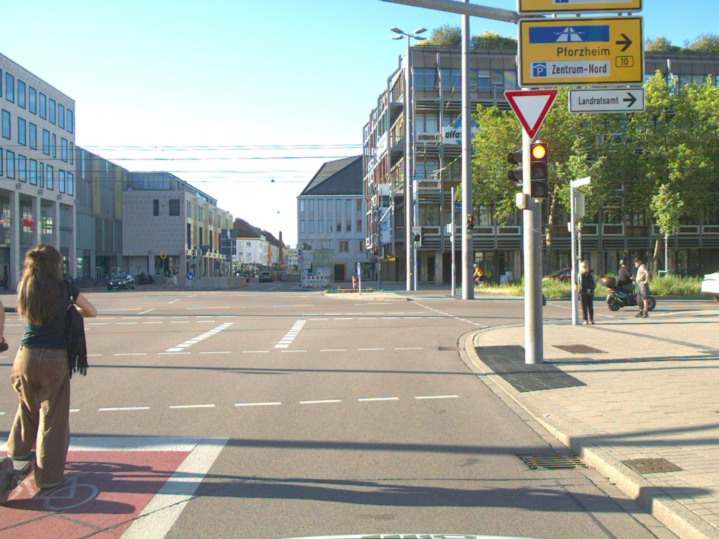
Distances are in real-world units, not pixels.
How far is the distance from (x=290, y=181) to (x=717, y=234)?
4991cm

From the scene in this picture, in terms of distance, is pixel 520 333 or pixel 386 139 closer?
pixel 520 333

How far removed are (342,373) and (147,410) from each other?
341 centimetres

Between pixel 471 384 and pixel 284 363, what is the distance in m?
3.31

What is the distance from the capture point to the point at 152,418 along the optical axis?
727 centimetres

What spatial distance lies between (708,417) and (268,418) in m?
4.31

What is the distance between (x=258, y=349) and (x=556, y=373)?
5.46 meters

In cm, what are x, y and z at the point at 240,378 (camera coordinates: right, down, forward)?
(-160, 140, 983)

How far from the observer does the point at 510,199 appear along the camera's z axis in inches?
2611

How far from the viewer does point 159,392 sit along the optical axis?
28.7 feet

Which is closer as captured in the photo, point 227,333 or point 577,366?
point 577,366

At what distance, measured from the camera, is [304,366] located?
11.0 meters

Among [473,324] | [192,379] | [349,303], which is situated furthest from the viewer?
[349,303]

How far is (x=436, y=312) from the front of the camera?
74.9 ft

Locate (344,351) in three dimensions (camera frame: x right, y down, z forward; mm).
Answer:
(-259, 1383, 12815)

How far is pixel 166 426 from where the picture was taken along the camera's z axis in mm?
6938

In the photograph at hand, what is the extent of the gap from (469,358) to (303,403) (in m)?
4.65

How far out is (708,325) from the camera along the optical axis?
658 inches

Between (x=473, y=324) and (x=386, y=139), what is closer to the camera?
(x=473, y=324)

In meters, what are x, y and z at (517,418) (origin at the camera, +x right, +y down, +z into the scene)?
(1.60, 1.44, 7.35)

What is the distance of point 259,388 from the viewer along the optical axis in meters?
9.15

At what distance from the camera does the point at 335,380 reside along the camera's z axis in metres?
9.68

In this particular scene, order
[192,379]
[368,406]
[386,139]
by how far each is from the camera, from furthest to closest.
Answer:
[386,139] → [192,379] → [368,406]
